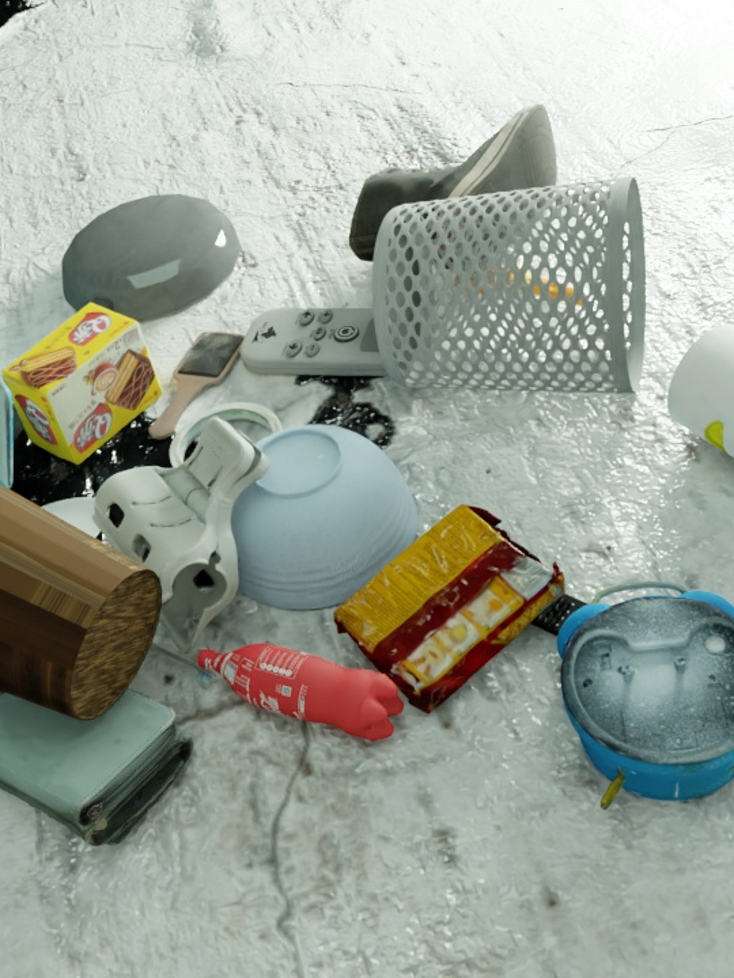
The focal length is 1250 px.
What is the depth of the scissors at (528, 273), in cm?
106.8
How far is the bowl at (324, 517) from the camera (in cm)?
89.2
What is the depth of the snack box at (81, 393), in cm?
103.5
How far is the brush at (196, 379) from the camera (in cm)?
106.4
